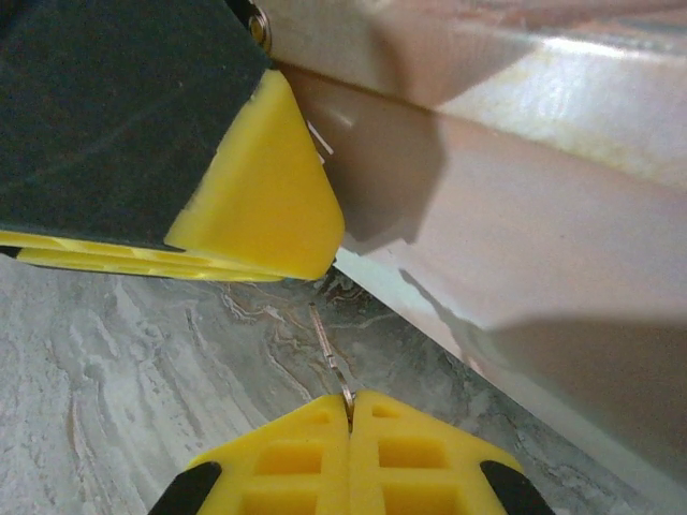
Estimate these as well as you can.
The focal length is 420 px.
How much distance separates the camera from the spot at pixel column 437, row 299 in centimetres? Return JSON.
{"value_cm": 11.2}
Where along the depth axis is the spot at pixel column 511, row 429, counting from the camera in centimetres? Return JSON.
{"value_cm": 13.1}
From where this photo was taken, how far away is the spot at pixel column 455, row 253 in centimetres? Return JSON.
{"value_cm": 9.3}
